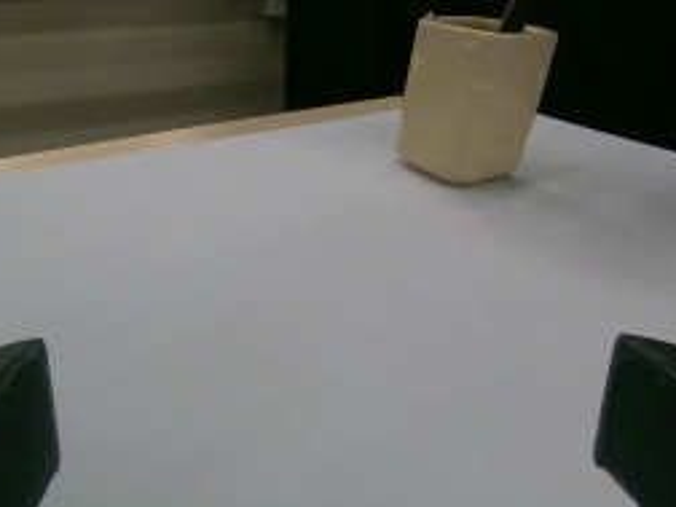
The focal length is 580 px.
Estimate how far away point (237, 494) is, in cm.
19.7
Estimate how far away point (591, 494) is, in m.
0.206
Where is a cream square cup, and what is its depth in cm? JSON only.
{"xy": [478, 68], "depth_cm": 39.8}
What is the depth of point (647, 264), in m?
0.361
